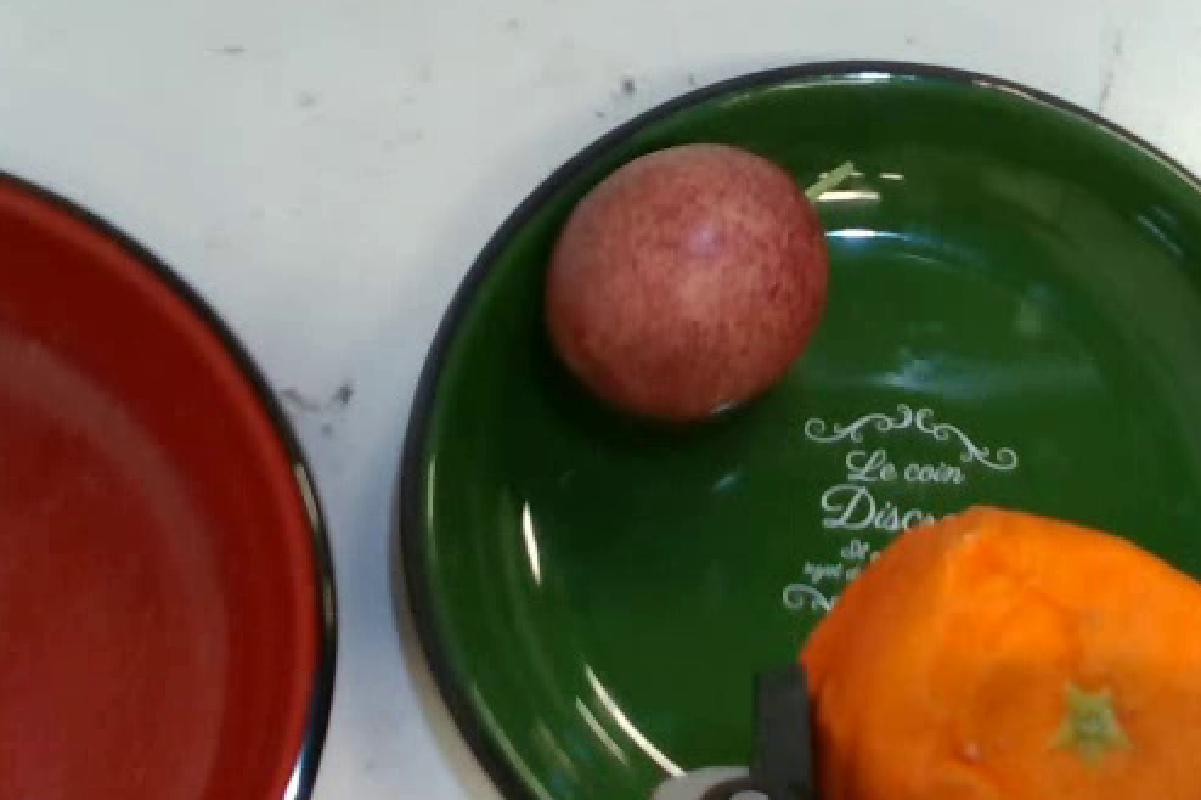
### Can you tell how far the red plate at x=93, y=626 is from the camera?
Around 33.0 cm.

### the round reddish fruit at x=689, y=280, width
That'd be about 6.3 cm.

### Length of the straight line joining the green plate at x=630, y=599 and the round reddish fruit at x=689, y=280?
They're about 7.8 cm apart.

